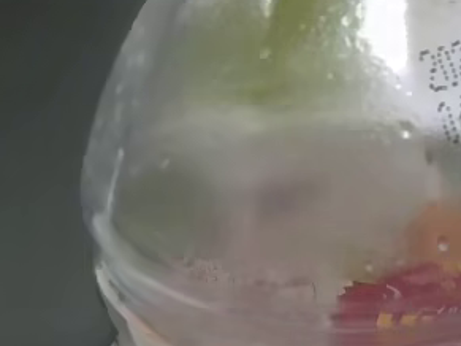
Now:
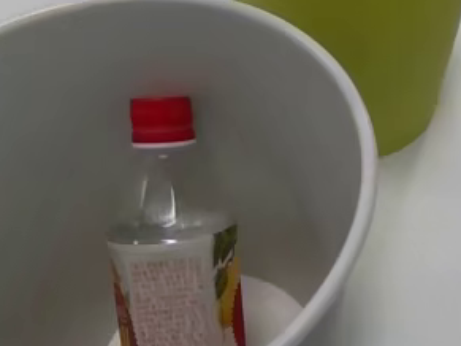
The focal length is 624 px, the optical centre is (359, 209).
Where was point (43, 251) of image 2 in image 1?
out of view
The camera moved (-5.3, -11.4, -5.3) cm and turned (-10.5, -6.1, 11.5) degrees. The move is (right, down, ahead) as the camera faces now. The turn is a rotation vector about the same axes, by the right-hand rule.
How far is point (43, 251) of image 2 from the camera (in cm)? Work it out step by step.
In image 1: out of view, so can't triangulate
Depth by eye ≈ 34.4 cm
